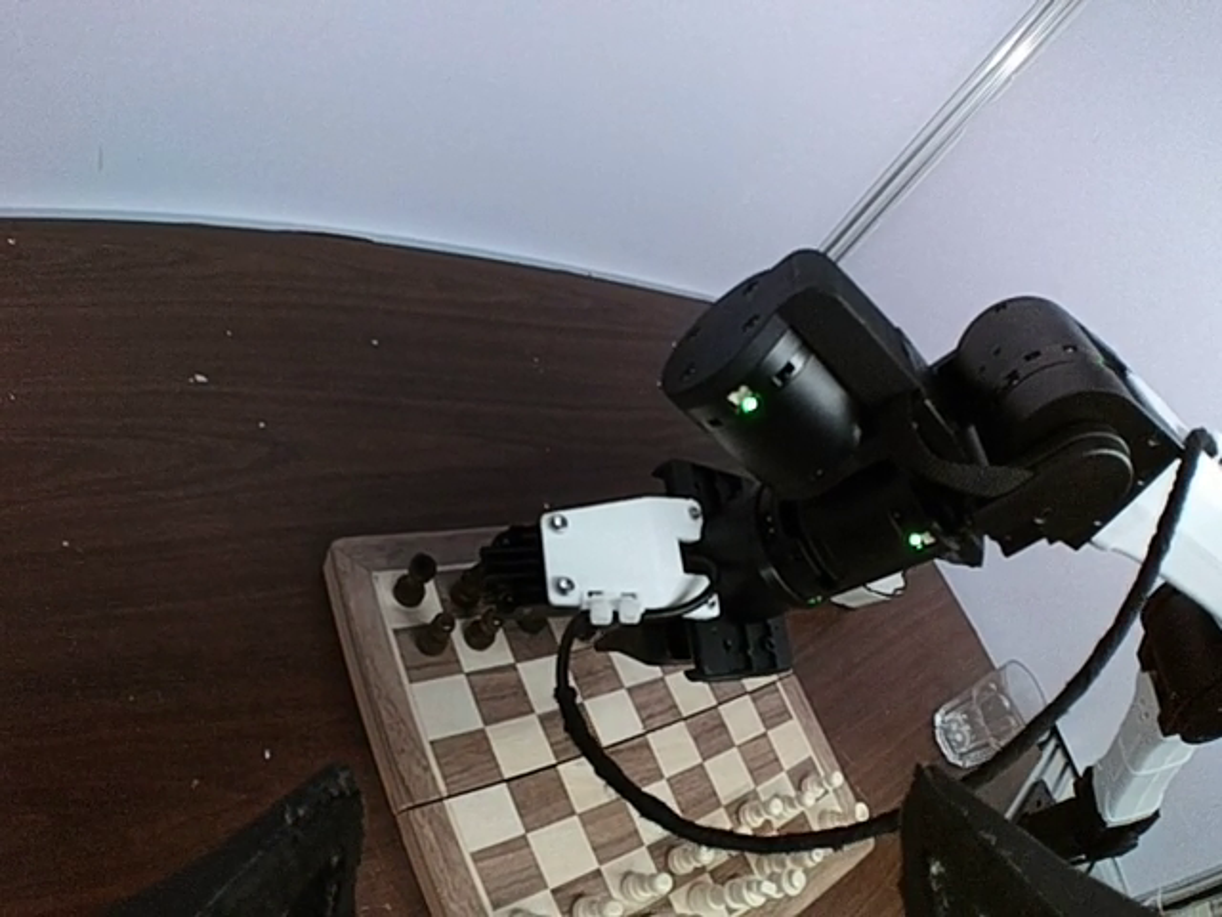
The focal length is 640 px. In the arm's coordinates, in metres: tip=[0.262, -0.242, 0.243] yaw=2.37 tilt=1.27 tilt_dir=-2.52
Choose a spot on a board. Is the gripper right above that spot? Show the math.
Board: pixel (510, 826)
Where the gripper would land: (368, 904)
Gap right in the picture ≈ 0.056 m
Gap up in the picture ≈ 0.049 m
Picture right, in the arm's axes = (cos(yaw), sin(yaw)) = (cos(2.37), sin(2.37)) = (-0.717, 0.697)
Picture up, in the arm's axes = (-sin(yaw), cos(yaw)) = (-0.697, -0.717)
Move = gap right × picture right + gap up × picture up = 0.056 × (-0.717, 0.697) + 0.049 × (-0.697, -0.717) = (-0.074, 0.004) m
Goal = tip + move = (0.262, -0.242) + (-0.074, 0.004) = (0.188, -0.238) m
Length of the move = √((-0.074)² + 0.004²) = 0.074 m
Lined up (within 0.02 m)? 0.074 ≥ 0.02, so no
